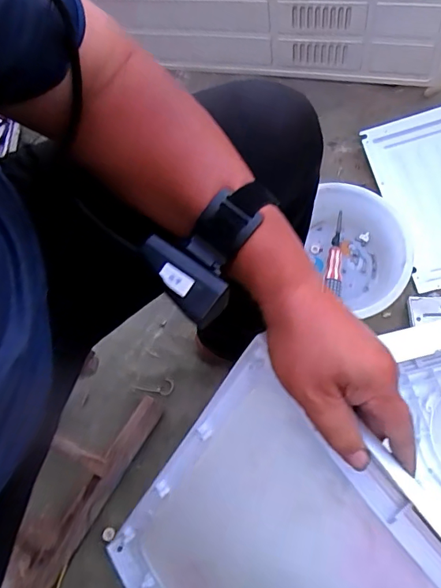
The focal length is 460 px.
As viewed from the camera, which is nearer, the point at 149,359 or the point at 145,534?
the point at 145,534

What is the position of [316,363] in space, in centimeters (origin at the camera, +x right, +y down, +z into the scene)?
(6.3, 4.3, 30.5)

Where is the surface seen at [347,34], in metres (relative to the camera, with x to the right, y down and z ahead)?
(0.281, -0.576, 0.924)

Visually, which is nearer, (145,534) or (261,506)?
(261,506)

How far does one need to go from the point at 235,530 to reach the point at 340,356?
9.56 inches

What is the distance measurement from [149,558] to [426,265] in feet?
2.009

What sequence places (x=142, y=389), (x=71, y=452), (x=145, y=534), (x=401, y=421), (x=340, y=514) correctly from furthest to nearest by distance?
(x=142, y=389), (x=71, y=452), (x=145, y=534), (x=340, y=514), (x=401, y=421)

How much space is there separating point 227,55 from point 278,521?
975mm

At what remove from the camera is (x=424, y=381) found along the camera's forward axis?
0.710 metres

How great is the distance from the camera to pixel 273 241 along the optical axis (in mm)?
321

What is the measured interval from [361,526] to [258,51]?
38.19 inches

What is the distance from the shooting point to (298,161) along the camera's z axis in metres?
0.469

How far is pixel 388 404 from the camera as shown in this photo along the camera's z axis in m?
0.304

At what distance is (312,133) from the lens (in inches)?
17.69

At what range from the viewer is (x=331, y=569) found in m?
0.388

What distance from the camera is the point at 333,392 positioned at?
30.6cm

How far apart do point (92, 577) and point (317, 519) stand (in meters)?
0.460

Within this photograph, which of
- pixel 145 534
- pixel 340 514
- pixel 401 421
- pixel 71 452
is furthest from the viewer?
pixel 71 452

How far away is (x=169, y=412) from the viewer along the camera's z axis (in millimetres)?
787

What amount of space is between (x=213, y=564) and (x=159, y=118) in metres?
0.415

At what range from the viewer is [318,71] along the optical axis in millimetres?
1010

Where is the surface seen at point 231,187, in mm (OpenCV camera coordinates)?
(9, -76, 320)

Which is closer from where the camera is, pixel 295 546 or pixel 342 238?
pixel 295 546
